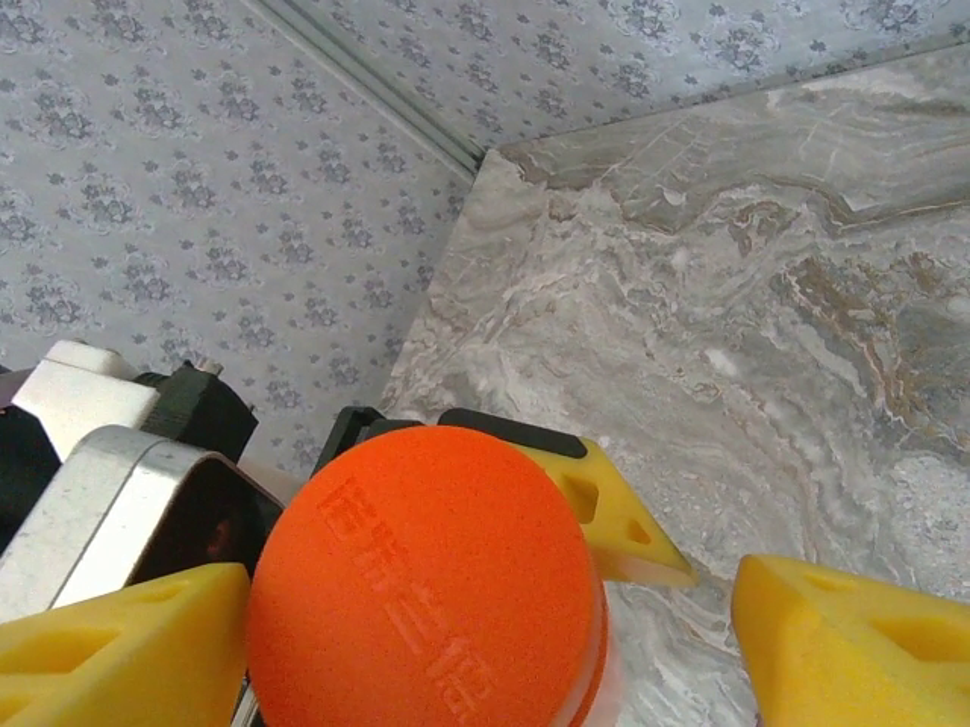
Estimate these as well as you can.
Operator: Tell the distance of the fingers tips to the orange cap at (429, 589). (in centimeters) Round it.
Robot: 2
